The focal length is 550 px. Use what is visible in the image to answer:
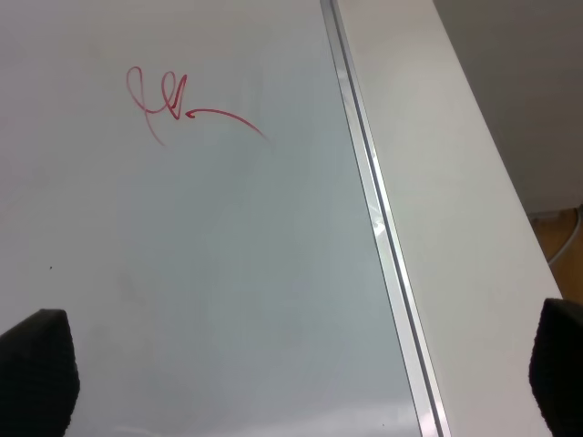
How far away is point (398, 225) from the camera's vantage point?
454 millimetres

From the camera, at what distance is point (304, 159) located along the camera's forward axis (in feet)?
1.615

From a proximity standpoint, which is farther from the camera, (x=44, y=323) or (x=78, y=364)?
(x=78, y=364)

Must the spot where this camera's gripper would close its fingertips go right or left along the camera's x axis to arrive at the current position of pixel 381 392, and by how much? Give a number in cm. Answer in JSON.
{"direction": "right", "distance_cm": 5.6}

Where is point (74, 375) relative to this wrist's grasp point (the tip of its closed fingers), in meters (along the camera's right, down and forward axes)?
(-0.052, 0.003, 0.001)

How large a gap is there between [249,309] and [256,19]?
35.2cm

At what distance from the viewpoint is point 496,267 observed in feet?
1.405

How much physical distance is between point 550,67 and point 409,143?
52.7 centimetres

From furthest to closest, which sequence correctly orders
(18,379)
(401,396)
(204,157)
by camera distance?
(204,157), (401,396), (18,379)

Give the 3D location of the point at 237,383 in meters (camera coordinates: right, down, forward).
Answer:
(-0.035, 0.109, 0.373)

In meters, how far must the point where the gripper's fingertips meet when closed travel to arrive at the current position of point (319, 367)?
0.269

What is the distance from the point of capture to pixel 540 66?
0.892m

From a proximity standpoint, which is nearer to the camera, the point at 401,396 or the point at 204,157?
the point at 401,396

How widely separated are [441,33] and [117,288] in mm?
440

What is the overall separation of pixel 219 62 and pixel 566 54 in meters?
0.601

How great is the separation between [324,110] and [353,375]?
10.25 inches

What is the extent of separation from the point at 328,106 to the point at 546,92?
591mm

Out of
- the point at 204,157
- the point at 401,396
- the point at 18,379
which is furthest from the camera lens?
the point at 204,157

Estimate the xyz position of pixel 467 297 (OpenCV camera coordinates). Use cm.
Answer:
(13.3, 5.6, 41.2)

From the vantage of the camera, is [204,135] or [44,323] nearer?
[44,323]

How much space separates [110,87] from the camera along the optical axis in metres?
0.542

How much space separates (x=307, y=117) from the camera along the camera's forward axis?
0.521m

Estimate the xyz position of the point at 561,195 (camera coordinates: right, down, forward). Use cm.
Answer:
(60.8, -6.0, 124.0)

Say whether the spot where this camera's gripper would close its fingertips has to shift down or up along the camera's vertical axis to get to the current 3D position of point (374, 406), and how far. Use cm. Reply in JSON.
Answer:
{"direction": "down", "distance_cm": 9.0}

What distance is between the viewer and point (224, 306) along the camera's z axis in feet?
1.339

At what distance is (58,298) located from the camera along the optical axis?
0.412m

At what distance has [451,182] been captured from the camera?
1.581 ft
